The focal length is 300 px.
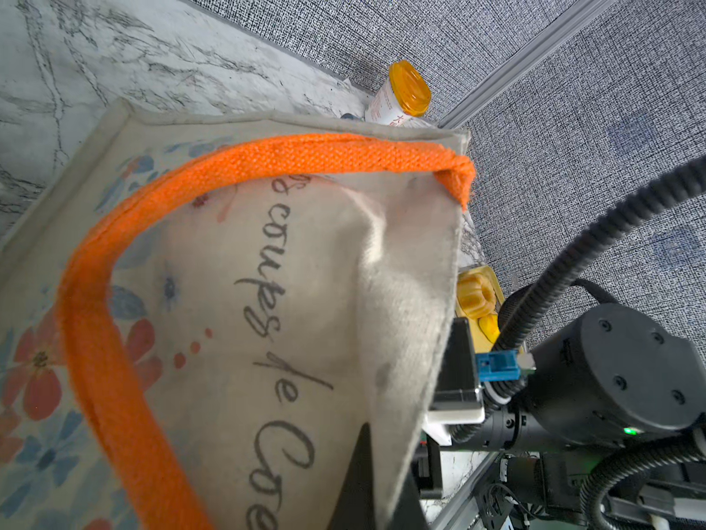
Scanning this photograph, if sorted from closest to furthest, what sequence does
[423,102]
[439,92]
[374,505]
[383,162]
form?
[374,505]
[383,162]
[423,102]
[439,92]

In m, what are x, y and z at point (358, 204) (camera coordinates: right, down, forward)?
(0.003, -0.022, 0.119)

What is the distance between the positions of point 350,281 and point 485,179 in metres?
0.803

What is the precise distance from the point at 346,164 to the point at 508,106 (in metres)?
0.809

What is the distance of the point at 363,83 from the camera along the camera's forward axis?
2.091 ft

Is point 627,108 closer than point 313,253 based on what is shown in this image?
No

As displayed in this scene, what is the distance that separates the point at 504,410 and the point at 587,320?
7.3 centimetres

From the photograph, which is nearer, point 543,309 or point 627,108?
point 543,309

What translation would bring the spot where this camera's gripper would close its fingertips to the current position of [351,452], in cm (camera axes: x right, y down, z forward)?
(-0.7, -0.2, -1.0)

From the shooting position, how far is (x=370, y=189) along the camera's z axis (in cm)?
12.7

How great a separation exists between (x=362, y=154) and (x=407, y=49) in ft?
2.049

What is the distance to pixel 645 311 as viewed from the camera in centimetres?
56.7

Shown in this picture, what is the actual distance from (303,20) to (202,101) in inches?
9.91

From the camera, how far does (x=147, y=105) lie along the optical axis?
33.3 centimetres

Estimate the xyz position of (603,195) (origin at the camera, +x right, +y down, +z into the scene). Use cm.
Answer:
(54.4, -14.1, 60.6)

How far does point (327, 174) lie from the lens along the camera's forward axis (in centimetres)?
12.3

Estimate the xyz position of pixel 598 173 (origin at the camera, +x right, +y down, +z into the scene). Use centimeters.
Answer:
(53.6, -18.5, 61.0)

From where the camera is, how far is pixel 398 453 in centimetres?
6.9

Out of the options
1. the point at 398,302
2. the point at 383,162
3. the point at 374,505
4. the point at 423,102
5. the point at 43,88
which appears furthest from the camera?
the point at 423,102

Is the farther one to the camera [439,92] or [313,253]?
[439,92]

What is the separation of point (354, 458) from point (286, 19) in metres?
0.600

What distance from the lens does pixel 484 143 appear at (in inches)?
30.80

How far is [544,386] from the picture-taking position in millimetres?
148

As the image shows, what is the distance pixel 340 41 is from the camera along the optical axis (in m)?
0.550

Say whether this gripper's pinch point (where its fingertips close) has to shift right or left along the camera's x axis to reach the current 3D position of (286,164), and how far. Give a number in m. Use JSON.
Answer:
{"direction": "left", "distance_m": 0.032}

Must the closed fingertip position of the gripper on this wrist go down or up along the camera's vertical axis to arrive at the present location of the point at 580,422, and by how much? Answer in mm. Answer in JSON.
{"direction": "down", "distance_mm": 20}

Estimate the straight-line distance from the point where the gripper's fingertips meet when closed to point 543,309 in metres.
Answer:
0.084
